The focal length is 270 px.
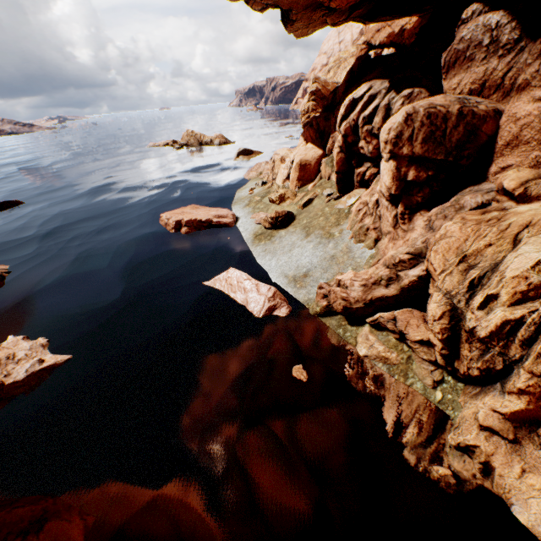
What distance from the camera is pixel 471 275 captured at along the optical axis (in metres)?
5.38

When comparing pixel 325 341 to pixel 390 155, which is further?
pixel 325 341

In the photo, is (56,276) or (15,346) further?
(56,276)

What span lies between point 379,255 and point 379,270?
1.28 m

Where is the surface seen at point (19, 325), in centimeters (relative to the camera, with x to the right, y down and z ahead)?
(-942, 205, 1017)

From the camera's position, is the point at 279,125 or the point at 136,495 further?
the point at 279,125

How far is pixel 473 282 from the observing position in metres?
5.33

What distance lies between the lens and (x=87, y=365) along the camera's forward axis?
8.32 meters

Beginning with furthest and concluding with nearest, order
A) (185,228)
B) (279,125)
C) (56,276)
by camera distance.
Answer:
(279,125), (185,228), (56,276)

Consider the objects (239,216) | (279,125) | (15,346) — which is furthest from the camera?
(279,125)

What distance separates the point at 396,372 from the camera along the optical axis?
7.23 m

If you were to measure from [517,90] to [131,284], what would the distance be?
13.8 metres

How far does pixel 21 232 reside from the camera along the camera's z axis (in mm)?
18250

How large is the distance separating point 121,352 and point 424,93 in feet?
43.5

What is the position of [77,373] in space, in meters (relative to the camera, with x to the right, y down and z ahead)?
(-5.79, 3.08, 8.11)

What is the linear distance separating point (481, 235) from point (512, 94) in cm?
348

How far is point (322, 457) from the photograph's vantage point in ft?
18.9

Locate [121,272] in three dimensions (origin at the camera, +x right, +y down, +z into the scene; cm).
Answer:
(-711, 10, 1288)

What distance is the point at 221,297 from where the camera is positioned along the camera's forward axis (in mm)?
10609

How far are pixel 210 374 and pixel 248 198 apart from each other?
14.4m

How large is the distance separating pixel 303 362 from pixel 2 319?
1174 cm

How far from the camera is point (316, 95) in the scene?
146ft

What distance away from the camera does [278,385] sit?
23.8 ft
